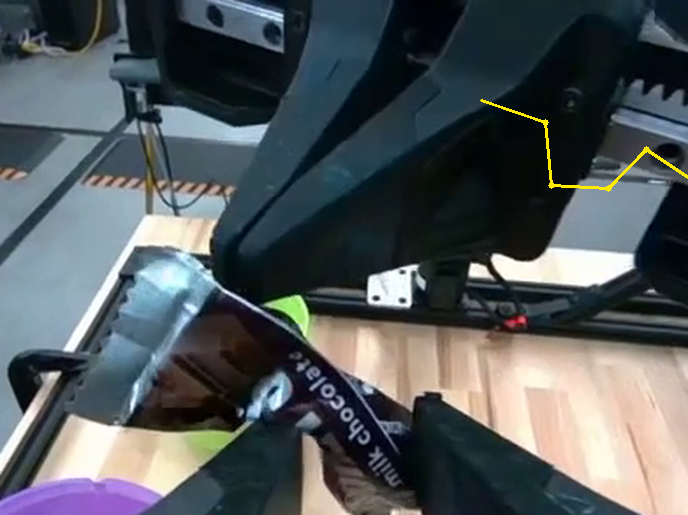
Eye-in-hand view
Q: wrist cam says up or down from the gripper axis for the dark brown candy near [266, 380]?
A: up
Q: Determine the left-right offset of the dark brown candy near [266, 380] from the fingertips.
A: left: 1.7 centimeters
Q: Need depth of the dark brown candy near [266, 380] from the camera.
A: 9.6 centimeters
